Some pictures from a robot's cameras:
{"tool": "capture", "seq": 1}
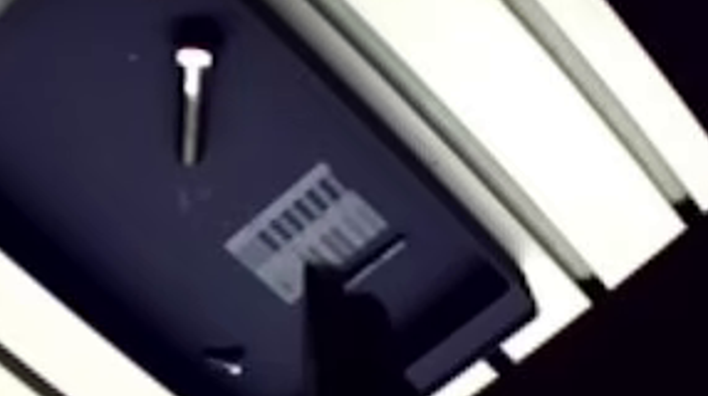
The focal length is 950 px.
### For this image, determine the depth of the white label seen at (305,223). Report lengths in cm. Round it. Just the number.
35

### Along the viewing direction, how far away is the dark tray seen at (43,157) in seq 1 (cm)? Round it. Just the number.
33

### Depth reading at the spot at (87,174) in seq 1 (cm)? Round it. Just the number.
34

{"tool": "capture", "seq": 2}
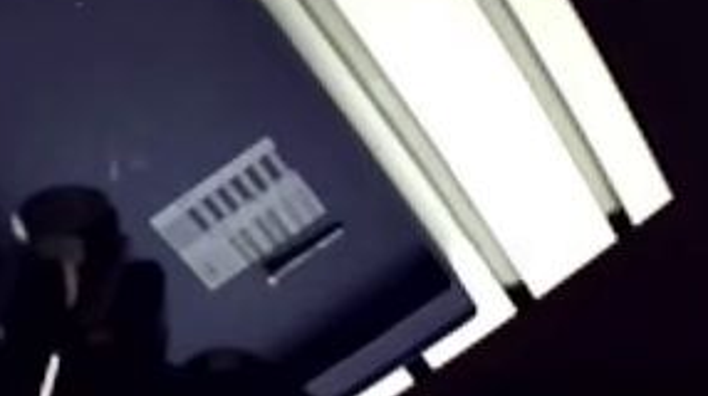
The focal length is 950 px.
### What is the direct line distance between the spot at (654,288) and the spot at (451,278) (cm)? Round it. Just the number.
134

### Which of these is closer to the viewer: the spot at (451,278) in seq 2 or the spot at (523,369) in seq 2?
spot at (451,278) in seq 2

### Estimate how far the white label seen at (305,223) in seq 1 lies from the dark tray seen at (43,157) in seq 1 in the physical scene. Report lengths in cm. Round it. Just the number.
10

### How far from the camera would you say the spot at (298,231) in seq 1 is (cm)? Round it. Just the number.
35

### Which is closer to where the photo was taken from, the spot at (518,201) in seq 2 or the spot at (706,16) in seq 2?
spot at (518,201) in seq 2

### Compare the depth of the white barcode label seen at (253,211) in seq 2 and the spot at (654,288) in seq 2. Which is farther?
spot at (654,288) in seq 2

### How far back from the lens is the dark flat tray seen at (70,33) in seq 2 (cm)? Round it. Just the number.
29

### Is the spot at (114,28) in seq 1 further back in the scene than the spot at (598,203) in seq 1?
No.

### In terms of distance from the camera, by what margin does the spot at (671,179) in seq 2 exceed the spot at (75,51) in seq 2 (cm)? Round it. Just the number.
119

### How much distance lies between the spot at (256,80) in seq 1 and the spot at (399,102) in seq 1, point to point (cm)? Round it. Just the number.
5

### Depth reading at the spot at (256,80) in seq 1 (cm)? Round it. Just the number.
33

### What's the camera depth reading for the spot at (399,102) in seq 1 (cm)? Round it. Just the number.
34

